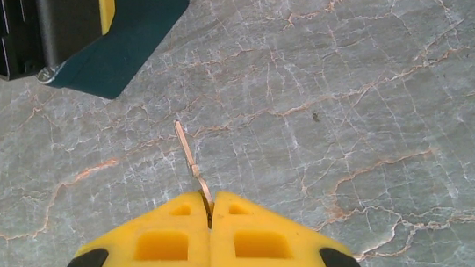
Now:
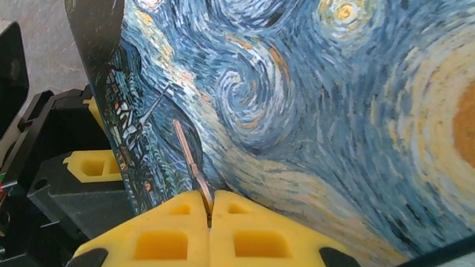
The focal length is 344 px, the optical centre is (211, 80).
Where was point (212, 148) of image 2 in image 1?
moved
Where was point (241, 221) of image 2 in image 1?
on the gripper
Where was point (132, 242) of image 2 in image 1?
on the gripper
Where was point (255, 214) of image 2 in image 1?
on the gripper
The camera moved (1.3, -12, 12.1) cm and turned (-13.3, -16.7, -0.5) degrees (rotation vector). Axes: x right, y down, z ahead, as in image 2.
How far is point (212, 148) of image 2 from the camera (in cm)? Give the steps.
In image 1: it moved, so can't triangulate
Estimated depth ~ 10.1 cm
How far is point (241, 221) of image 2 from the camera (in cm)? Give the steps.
In image 1: it moves with the camera, so can't triangulate
Estimated depth ~ 7.4 cm
